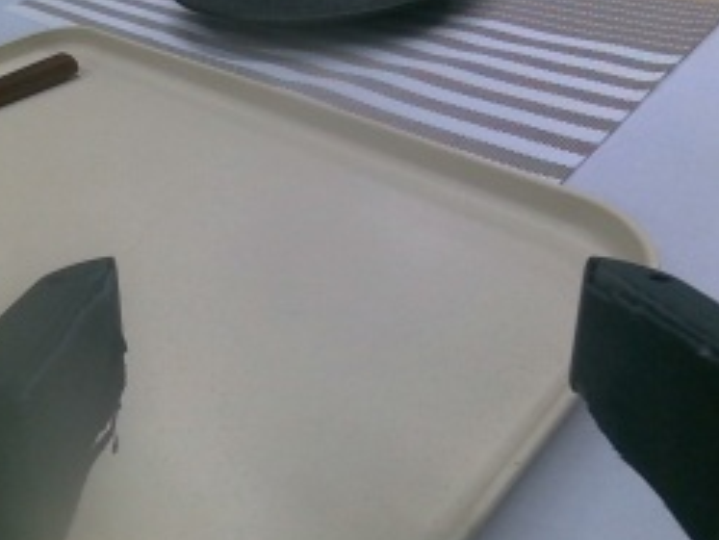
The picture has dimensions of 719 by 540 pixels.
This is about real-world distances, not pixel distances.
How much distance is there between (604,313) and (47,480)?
74 millimetres

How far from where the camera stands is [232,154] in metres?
0.266

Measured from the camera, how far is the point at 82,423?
0.245 ft

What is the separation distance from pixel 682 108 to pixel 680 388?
0.244 meters

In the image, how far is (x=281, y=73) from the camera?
1.093ft

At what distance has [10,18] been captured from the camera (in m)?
0.436

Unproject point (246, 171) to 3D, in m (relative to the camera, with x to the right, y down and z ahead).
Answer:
(-0.047, -0.041, 0.255)

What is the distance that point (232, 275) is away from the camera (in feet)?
0.679

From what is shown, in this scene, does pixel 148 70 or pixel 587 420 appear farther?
pixel 148 70

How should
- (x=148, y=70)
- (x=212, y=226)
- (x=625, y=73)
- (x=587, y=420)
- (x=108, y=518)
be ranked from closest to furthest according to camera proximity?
(x=108, y=518), (x=587, y=420), (x=212, y=226), (x=625, y=73), (x=148, y=70)

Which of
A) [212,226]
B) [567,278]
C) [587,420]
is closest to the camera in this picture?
[587,420]

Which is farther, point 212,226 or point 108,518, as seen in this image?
point 212,226

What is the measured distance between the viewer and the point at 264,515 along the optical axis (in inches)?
5.64

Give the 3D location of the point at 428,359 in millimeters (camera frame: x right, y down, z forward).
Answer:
(19, 25, 178)

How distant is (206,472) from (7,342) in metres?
0.093

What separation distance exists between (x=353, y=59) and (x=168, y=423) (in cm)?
24.3

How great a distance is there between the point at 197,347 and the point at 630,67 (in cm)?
25.5

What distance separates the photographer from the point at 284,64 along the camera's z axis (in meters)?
0.341

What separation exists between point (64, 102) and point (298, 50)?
13.3cm

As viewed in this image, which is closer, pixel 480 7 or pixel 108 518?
pixel 108 518

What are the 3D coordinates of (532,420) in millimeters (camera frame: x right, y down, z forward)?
(41, 36, 159)

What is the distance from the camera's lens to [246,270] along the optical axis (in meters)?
0.209

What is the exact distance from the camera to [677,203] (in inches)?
9.19
